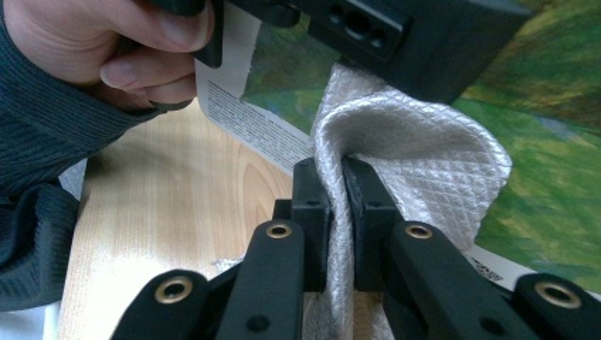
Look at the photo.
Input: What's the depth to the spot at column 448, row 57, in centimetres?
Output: 5.7 centimetres
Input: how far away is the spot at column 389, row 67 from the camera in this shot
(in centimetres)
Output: 6.2 centimetres
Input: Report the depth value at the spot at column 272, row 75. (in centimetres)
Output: 9.5 centimetres
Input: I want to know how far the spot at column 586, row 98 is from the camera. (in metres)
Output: 0.057 metres
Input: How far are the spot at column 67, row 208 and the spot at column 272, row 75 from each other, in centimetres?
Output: 19.5 centimetres
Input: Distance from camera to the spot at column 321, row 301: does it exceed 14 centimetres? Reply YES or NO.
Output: NO
